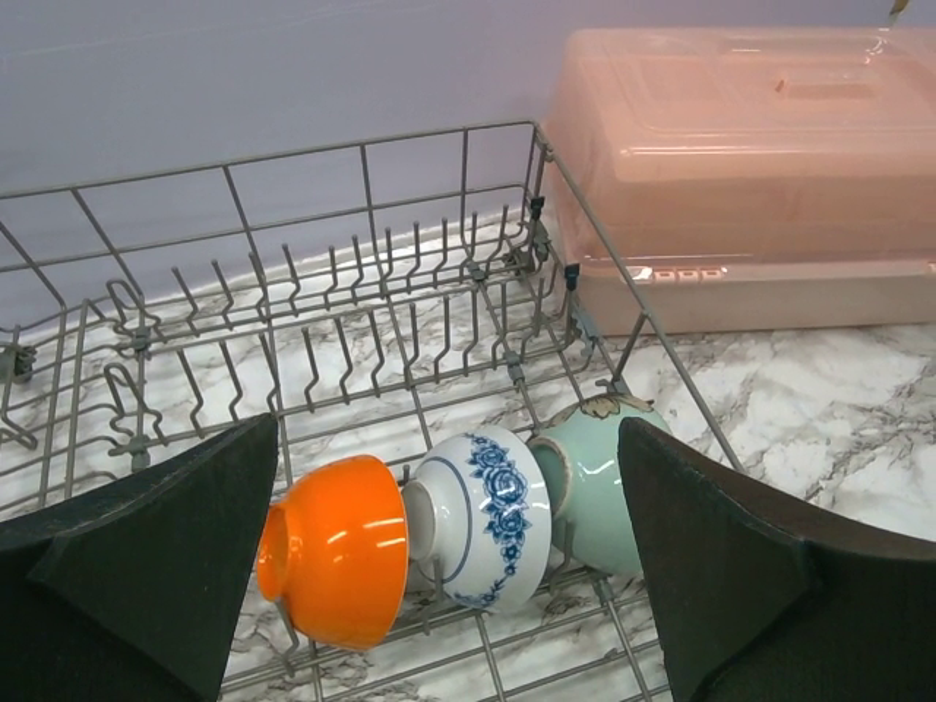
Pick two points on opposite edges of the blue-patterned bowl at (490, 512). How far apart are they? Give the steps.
True size ≈ 10.5 cm
Edges: (468, 432), (489, 609)
Size in the image = √((489 - 468)² + (609 - 432)²) = 178 px
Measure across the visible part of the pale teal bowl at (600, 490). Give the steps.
True size ≈ 10.8 cm
Edges: (574, 559), (606, 393)
Size in the image = √((606 - 574)² + (559 - 393)²) = 169 px
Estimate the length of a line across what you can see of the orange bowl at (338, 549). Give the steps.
True size ≈ 10.3 cm
Edges: (331, 462), (331, 645)
Size in the image = 645 - 462 = 183 px
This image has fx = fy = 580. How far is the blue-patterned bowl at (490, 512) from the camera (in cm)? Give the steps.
Distance from the camera = focal length · true size / size in the image = 580 · 10.5 / 178 = 34.2 cm
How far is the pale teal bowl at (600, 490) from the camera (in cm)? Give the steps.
Distance from the camera = focal length · true size / size in the image = 580 · 10.8 / 169 = 37.1 cm
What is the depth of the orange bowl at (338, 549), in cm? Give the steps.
Distance from the camera = focal length · true size / size in the image = 580 · 10.3 / 183 = 32.6 cm
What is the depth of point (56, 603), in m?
0.071
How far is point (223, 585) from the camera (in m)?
0.117
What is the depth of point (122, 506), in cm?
8.8
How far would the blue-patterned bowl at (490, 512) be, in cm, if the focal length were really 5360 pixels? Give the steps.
Distance from the camera = focal length · true size / size in the image = 5360 · 10.5 / 178 = 316.2 cm
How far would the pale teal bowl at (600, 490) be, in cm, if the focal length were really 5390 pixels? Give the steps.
Distance from the camera = focal length · true size / size in the image = 5390 · 10.8 / 169 = 344.4 cm
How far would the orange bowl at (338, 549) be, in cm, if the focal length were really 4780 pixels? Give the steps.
Distance from the camera = focal length · true size / size in the image = 4780 · 10.3 / 183 = 269.0 cm
